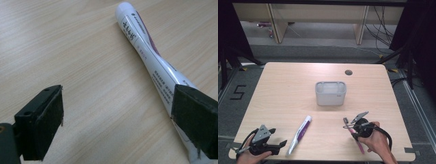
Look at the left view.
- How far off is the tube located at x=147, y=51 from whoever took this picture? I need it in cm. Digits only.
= 14.8
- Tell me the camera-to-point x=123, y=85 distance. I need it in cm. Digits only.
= 15.9
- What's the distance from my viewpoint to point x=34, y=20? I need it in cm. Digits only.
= 21.3
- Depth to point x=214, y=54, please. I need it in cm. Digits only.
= 19.3
